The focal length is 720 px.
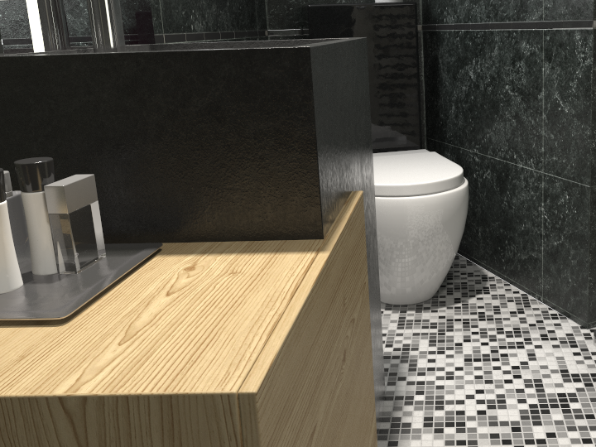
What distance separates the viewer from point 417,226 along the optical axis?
8.36ft

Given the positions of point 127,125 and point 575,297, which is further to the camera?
point 575,297

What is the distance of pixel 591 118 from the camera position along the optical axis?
2261 mm

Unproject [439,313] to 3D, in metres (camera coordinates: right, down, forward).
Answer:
(0.54, 0.35, 2.74)

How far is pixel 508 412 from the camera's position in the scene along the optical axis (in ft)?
6.57

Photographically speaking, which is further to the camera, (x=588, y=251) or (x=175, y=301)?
(x=588, y=251)

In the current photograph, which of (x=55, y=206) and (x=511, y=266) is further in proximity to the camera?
(x=511, y=266)

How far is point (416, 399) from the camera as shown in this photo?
2138 millimetres

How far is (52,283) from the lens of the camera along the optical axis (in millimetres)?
1140

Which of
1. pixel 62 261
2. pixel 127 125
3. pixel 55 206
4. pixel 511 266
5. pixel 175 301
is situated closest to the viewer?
pixel 175 301

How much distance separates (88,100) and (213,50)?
0.23m

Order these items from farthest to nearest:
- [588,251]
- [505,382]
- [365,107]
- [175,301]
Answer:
[588,251], [505,382], [365,107], [175,301]

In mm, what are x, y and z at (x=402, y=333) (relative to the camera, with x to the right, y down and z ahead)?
(375, 396, 2599)

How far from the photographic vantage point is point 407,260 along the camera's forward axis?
2638 millimetres

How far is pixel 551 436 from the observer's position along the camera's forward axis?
73.3 inches

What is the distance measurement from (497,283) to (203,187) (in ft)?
6.57

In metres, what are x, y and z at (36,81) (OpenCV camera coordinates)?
(-0.42, -0.23, 1.28)

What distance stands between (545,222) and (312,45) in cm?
166

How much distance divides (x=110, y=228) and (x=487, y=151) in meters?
2.03

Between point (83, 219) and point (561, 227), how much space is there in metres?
10.3

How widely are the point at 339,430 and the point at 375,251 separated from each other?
0.83 meters

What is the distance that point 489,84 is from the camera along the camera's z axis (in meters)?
2.88

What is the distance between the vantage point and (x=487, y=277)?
306 centimetres
